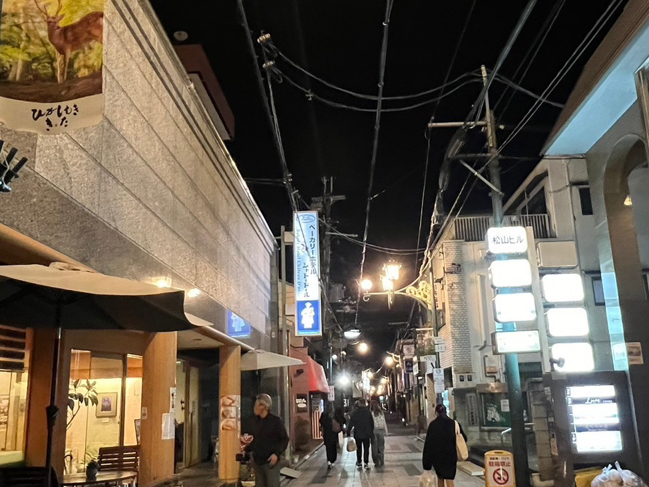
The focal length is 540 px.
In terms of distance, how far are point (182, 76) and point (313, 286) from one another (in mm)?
8759

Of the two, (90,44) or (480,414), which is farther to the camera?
(480,414)

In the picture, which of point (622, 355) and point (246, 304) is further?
point (246, 304)

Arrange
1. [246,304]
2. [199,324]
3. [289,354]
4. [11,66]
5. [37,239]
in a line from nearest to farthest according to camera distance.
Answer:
[11,66] → [37,239] → [199,324] → [246,304] → [289,354]

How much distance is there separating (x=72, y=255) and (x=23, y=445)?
3508mm

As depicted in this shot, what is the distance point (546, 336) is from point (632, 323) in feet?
5.38

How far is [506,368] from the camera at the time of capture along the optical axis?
10635 mm

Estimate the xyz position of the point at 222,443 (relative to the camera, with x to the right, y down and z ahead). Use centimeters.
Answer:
(-231, 456, 1192)

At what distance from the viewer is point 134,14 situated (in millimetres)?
8877

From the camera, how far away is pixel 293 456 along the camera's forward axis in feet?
62.4

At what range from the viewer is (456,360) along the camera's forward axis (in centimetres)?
2422

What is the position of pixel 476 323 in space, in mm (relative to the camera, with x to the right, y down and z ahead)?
(6769, 3612, 23520)

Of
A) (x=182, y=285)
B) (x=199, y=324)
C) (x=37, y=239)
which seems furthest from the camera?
(x=182, y=285)

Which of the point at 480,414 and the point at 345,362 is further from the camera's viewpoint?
the point at 345,362

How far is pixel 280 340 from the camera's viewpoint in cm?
2042

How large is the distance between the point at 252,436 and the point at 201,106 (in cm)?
739

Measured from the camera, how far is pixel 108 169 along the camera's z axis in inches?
298

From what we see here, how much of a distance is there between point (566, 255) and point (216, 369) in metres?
11.4

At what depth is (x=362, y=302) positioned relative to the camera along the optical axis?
3646cm

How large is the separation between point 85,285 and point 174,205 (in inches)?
213

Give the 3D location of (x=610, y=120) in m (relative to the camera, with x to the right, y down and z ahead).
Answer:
(5.85, -2.48, 11.07)

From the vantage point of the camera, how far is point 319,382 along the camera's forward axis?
1000 inches

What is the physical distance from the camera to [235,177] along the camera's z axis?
15.0 m
